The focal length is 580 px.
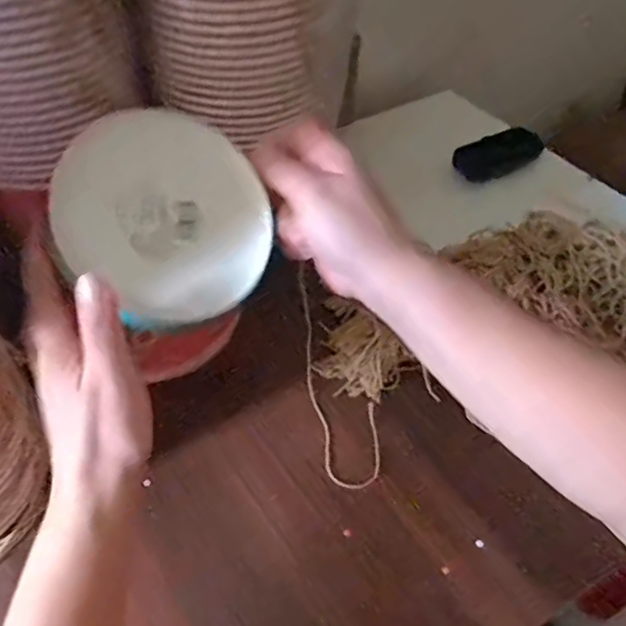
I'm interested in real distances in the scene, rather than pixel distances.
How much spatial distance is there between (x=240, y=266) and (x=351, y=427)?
0.191 meters

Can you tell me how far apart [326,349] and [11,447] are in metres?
0.271

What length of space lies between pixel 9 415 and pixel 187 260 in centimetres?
16.0

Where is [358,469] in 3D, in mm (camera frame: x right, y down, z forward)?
(36, 127, 458)

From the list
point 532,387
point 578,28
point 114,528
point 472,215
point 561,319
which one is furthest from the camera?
point 578,28

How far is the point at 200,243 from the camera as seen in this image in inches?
14.20

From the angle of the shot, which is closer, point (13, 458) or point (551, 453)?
point (551, 453)

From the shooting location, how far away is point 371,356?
0.516 m

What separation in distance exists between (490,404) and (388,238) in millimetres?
114

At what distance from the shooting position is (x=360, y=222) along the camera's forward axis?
330 millimetres

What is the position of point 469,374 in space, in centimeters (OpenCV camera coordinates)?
(8.9, 3.6, 33.7)

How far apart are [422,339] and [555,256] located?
0.878ft

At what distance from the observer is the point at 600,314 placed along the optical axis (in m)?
0.529

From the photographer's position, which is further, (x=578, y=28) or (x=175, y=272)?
(x=578, y=28)

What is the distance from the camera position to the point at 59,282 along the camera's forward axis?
327mm

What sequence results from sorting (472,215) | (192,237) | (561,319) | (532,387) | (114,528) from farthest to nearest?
1. (472,215)
2. (561,319)
3. (192,237)
4. (532,387)
5. (114,528)

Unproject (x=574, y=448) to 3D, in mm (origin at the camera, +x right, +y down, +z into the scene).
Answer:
(142, 75, 322)

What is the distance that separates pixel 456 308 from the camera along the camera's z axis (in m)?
0.329

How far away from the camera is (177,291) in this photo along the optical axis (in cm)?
35.1

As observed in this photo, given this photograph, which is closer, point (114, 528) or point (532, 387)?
point (114, 528)

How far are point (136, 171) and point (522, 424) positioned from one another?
271 mm

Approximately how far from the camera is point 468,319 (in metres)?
0.328

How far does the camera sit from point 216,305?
0.357 m
